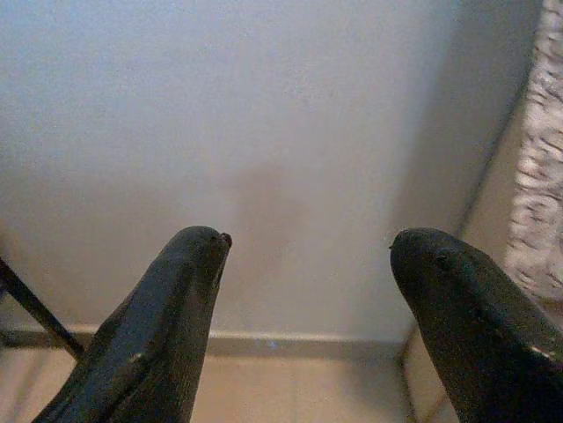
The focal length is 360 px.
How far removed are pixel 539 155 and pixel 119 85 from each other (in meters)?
0.40

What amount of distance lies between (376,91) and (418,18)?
0.08 metres

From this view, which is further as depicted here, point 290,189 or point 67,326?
point 67,326

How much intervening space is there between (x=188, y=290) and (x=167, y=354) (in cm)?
1.3

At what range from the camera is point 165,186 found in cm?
49.7

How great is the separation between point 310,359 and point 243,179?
20.95 inches

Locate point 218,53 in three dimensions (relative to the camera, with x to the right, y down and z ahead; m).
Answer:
(-0.064, -0.163, 0.368)

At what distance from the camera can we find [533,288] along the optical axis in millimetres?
233

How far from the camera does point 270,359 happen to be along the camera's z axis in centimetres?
83.3

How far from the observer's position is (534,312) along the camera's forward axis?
0.205 feet

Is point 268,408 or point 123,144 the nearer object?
point 123,144

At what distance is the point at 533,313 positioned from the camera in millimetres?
62

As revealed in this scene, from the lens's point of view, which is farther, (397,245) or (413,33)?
(413,33)

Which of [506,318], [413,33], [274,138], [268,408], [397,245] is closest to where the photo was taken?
[506,318]

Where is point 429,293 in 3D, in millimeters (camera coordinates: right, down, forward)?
(35, 19, 83)

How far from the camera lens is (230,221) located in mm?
534

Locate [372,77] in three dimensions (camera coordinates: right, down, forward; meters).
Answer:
(0.097, -0.141, 0.376)

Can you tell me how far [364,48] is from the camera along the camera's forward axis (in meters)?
0.36

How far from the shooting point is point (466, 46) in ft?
1.14

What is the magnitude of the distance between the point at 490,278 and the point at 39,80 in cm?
48.4

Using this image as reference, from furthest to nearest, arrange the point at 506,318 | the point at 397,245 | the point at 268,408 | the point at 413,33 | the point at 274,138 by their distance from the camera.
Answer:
1. the point at 268,408
2. the point at 274,138
3. the point at 413,33
4. the point at 397,245
5. the point at 506,318

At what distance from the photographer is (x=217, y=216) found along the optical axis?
1.735 ft
